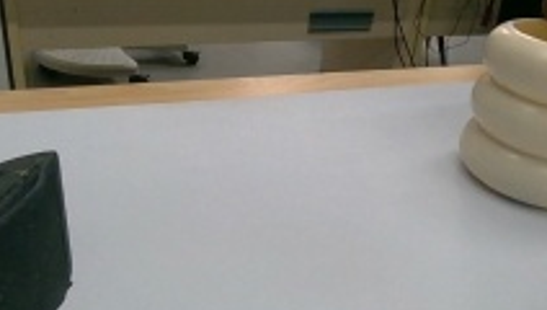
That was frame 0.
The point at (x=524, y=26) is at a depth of fourteen inches.
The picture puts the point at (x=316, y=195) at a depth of thirteen inches.
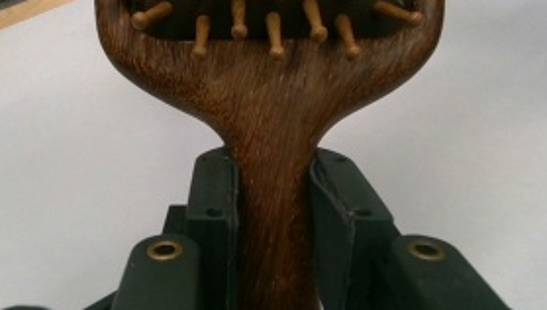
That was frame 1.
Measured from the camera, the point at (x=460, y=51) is twelve inches away.
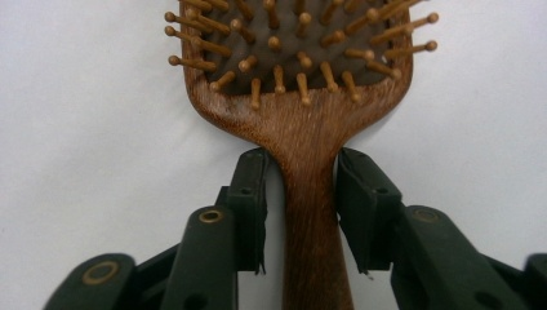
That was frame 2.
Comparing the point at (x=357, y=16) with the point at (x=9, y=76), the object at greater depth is the point at (x=9, y=76).
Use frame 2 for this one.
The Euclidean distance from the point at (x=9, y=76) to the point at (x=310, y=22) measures five inches.
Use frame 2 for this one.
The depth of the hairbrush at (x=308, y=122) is four inches.
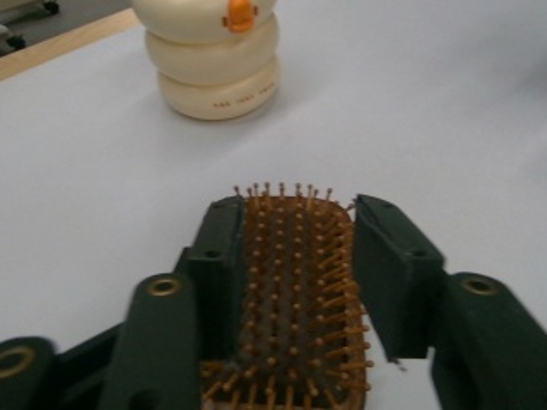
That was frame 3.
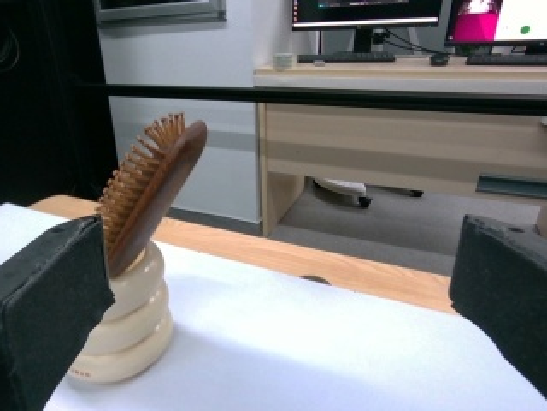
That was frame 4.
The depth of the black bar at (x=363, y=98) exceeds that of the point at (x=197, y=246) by nineteen inches.
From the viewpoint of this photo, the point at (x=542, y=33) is fifty-one inches away.
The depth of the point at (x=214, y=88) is forty-six inches.
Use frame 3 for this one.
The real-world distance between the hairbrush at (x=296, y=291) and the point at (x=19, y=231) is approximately eight inches.
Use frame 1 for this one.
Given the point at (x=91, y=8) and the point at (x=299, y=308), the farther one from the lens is the point at (x=91, y=8).
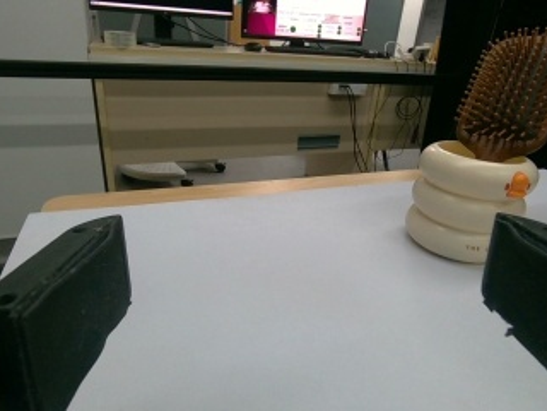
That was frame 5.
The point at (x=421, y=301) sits twelve inches from the camera.
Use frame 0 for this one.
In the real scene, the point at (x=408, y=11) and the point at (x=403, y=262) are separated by sixty inches, point to point.
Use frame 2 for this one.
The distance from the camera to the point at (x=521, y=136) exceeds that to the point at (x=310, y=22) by one inch.
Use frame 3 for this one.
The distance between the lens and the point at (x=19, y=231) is nine inches.
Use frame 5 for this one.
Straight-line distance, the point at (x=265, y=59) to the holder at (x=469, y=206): forty-nine inches.
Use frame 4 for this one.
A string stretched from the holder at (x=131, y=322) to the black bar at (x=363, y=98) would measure thirty-five inches.
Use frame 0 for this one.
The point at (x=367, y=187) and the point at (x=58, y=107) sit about eleven inches from each other.
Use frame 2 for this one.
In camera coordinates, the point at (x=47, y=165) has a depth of four inches.
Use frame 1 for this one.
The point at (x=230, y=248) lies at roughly three inches from the camera.
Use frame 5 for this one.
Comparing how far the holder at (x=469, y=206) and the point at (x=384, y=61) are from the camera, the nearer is the holder at (x=469, y=206).
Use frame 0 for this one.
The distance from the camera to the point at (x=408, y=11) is sixty-six inches.
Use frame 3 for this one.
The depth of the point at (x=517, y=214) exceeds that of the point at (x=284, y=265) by two inches.
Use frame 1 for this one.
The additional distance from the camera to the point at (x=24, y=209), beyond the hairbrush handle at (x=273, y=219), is five inches.
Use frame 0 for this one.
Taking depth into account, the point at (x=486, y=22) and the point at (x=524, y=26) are sixty-one inches apart.
